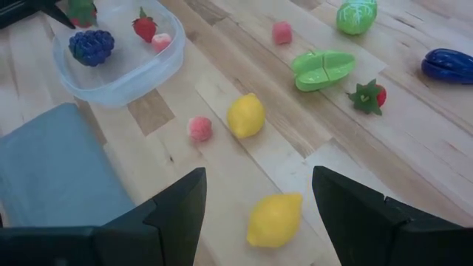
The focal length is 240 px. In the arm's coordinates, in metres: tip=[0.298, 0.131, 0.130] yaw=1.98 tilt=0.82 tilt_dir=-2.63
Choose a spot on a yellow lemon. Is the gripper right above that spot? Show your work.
Yellow lemon: at (275, 220)
Where the gripper would land: (263, 213)
Error right in the picture: about 0.009 m
Error up in the picture: about -0.006 m
Picture right, in the arm's axes = (cos(yaw), sin(yaw)) = (cos(1.98), sin(1.98)) = (-0.398, 0.917)
Picture up, in the arm's axes = (-sin(yaw), cos(yaw)) = (-0.917, -0.398)
Move = error right * picture right + error up * picture up = 0.009 * (-0.398, 0.917) + (-0.006) * (-0.917, -0.398) = (0.002, 0.011) m
Goal = tip + move = (0.298, 0.131) + (0.002, 0.011) = (0.300, 0.142) m
Length of the move = sqrt(0.002^2 + 0.011^2) = 0.011 m
Lined up (within 0.02 m)? 0.011 < 0.02, so yes
